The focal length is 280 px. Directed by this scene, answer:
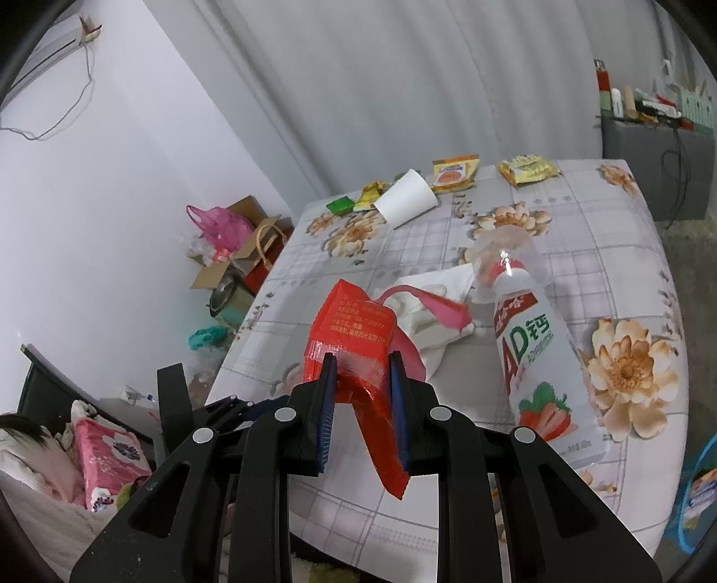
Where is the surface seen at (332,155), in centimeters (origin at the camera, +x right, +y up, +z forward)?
(-14.7, 63.8, 114.8)

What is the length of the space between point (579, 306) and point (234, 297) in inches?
51.20

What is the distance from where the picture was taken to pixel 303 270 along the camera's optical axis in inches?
19.43

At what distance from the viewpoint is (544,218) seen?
0.301 metres

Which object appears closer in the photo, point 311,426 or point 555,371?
point 311,426

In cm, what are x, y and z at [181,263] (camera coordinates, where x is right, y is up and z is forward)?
(-103.3, 18.2, 130.9)

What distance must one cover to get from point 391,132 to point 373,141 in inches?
3.50

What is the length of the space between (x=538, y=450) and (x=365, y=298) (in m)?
0.106

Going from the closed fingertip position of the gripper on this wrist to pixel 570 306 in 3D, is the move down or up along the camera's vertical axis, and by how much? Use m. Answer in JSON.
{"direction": "up", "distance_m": 0.026}

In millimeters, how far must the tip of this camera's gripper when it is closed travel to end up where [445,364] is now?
147

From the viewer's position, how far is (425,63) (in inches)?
27.82

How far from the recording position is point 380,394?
111 mm

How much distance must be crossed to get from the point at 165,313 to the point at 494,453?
162.7 cm

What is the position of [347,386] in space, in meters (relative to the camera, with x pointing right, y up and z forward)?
(-0.008, -0.040, 0.119)

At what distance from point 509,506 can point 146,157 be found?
1.786m

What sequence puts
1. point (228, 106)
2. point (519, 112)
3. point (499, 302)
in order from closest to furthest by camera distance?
point (499, 302)
point (519, 112)
point (228, 106)

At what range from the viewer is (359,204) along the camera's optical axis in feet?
1.724

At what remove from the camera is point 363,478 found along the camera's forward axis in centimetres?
21.0

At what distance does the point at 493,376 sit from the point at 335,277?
28.2cm

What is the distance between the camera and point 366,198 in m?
0.514

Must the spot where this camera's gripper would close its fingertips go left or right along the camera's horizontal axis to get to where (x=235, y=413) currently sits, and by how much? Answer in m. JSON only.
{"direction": "left", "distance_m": 0.142}

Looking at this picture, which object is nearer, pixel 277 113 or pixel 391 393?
pixel 391 393

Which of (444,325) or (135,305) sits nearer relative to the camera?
(444,325)

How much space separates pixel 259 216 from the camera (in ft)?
4.232

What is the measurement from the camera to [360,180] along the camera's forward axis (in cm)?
119.9

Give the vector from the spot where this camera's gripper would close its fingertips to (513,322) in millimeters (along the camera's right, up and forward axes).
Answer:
(110, 17, 56)

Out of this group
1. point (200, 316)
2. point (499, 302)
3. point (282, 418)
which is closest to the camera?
point (282, 418)
